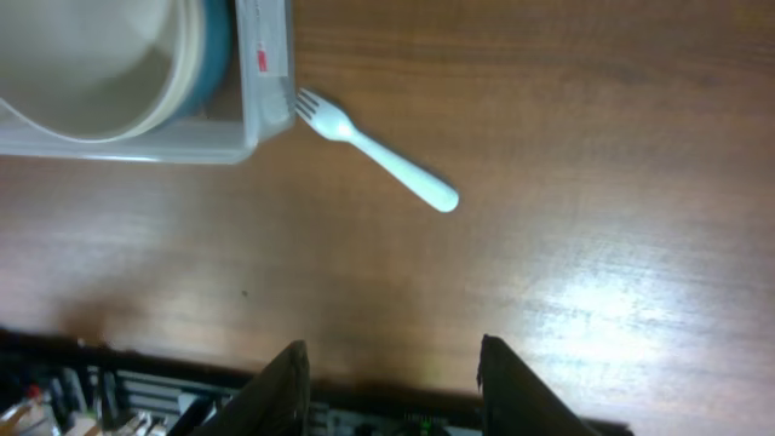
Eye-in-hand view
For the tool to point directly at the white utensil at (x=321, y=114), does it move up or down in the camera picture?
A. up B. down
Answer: A
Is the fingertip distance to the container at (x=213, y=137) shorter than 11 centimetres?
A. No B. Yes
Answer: A
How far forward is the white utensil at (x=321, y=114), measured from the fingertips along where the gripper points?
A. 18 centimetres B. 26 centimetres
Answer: B
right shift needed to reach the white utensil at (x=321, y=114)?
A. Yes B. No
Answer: B
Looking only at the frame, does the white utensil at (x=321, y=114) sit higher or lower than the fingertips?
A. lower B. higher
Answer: B
